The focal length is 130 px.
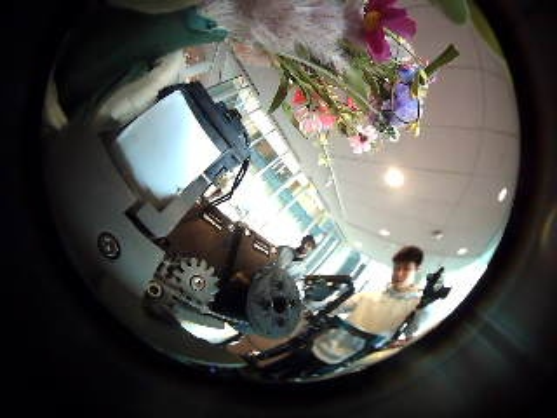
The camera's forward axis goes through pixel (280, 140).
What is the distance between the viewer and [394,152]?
1218mm
